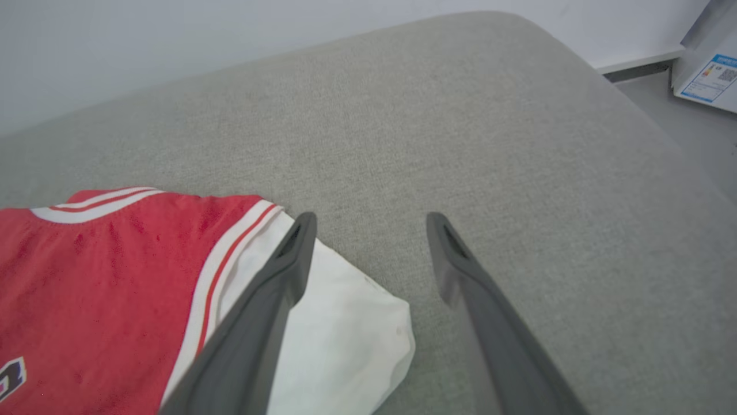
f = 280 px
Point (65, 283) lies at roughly 16.3 cm from the camera.
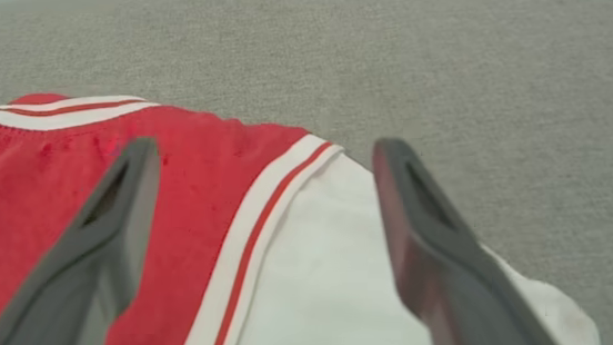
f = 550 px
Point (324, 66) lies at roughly 30.0 cm from the camera.
